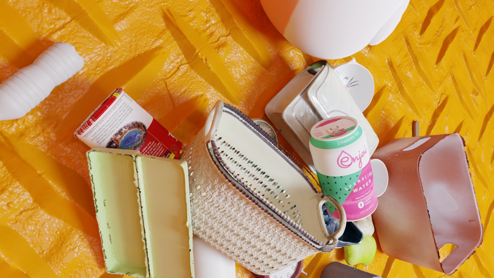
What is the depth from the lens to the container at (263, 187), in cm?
51.0
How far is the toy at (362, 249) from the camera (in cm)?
75.4
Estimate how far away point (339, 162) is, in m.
0.54
